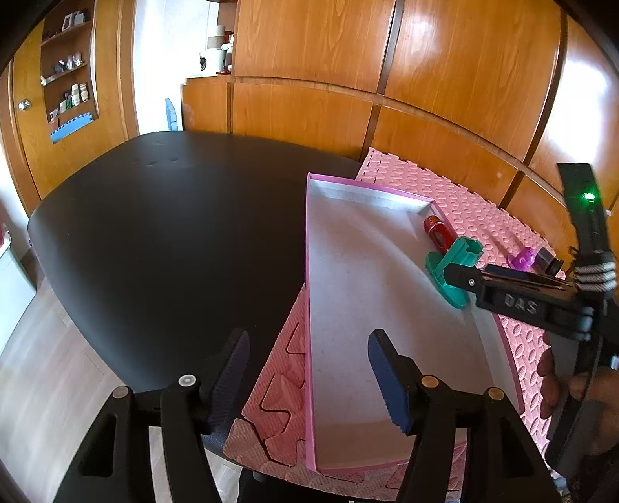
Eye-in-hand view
<question>the spot at (x=420, y=188) vs the spot at (x=342, y=383), which is further away</question>
<answer>The spot at (x=420, y=188)</answer>
<question>Is it the spot at (x=469, y=202) or the spot at (x=216, y=136) that's farther from the camera?</question>
<answer>The spot at (x=216, y=136)</answer>
<question>What depth does the camera see the spot at (x=449, y=231) at?</question>
<answer>26.8 cm</answer>
<question>What depth does the camera see the spot at (x=139, y=143) at?</question>
<answer>55.4 cm</answer>
<question>What distance is the spot at (x=140, y=406) from the camera at?</question>
<answer>5.4 cm</answer>
